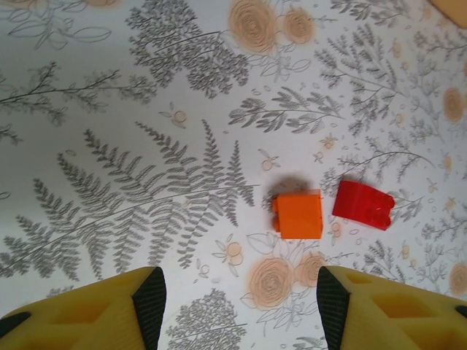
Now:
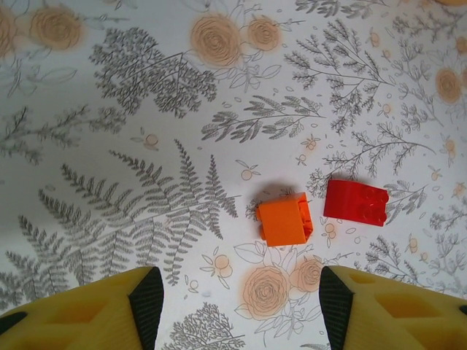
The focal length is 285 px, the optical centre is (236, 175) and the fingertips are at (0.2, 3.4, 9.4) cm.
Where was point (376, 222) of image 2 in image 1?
[380, 226]
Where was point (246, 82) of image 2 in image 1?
[276, 72]
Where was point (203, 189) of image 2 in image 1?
[225, 174]
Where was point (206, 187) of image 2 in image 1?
[227, 173]
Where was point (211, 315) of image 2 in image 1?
[218, 301]
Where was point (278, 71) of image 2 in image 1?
[307, 66]
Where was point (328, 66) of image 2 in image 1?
[353, 69]
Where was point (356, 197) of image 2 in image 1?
[366, 200]
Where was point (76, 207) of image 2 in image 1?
[96, 176]
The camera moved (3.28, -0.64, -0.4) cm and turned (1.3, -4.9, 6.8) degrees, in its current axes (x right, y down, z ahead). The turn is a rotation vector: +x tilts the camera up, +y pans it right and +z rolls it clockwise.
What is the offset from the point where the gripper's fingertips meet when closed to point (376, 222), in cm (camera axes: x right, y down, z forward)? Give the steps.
In image 1: (380, 226)
Lens distortion: small
With the camera's turn undone = (380, 226) rotated by (-1.3, 4.9, -6.8) degrees = (418, 216)
Disparity in x = 418 − 376 = 42 px
Pixels from centre = 418 − 236 = 182 px
Depth = (focal length × move right − pixels from centre × move ahead) ÷ disparity = (285 × 3.28 − 182 × (-0.4)) ÷ 42 = (934.8 − (-72.8)) ÷ 42 = 1007.6 ÷ 42 = 24.0 cm
Right of the camera = (x − centre x) × depth ÷ focal length = (376 − 236) × 24.0 ÷ 285 = 11.8 cm
Down from the camera = (y − centre y) × depth ÷ focal length = (222 − 175) × 24.0 ÷ 285 = 4.0 cm
Offset = (right, down, depth) − fingertips = (11.8, 4.0, 24.0) − (0.2, 3.4, 9.4) = (11.6, 0.6, 14.6) cm
Between the fingers? no
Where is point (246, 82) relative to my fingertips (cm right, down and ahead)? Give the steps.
In image 1: (276, 72)
Lens distortion: small
With the camera's turn undone = (276, 72) rotated by (-1.3, 4.9, -6.8) degrees = (288, 72)
Disparity in x = 288 − 246 = 42 px
Pixels from centre = 288 − 236 = 52 px
Depth = (focal length × move right − pixels from centre × move ahead) ÷ disparity = (285 × 3.28 − 52 × (-0.4)) ÷ 42 = (934.8 − (-20.8)) ÷ 42 = 955.6 ÷ 42 = 22.8 cm
Right of the camera = (x − centre x) × depth ÷ focal length = (246 − 236) × 22.8 ÷ 285 = 0.8 cm
Down from the camera = (y − centre y) × depth ÷ focal length = (82 − 175) × 22.8 ÷ 285 = -7.4 cm
Offset = (right, down, depth) − fingertips = (0.8, -7.4, 22.8) − (0.2, 3.4, 9.4) = (0.6, -10.8, 13.4) cm
Between the fingers? no
